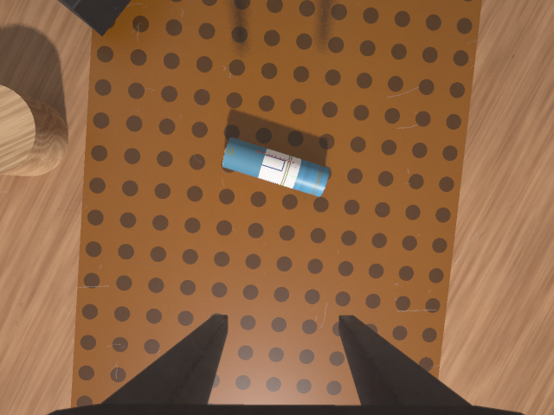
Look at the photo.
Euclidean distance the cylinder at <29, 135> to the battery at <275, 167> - 149 mm
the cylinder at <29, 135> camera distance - 204 mm
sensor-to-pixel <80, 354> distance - 248 mm
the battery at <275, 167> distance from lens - 225 mm
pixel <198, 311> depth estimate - 249 mm
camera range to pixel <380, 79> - 245 mm
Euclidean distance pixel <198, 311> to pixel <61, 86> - 184 mm
